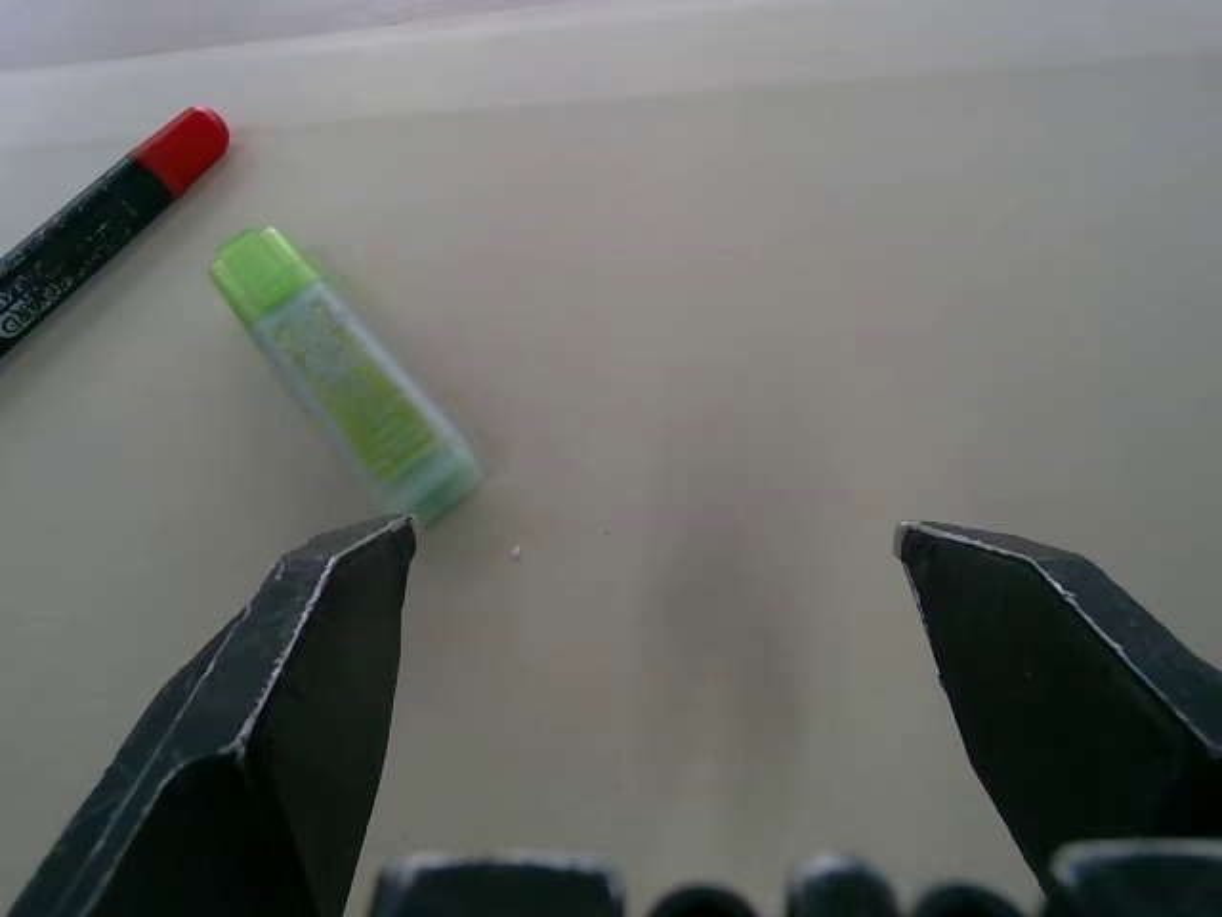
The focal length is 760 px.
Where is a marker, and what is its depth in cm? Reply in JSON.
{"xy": [105, 209], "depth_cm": 24.8}
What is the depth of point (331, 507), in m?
0.178
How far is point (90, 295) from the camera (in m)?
0.235
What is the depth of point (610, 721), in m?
0.134
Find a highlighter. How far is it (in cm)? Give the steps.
Position in the image: (342, 379)
Edge pixels: (304, 404), (378, 344)
Size in pixels = sqrt((378 - 304)^2 + (404 - 344)^2) = 95 px
Real size: about 2.3 cm
Depth = focal length * real size / size in pixels = 760 * 2.3 / 95 = 18.4 cm
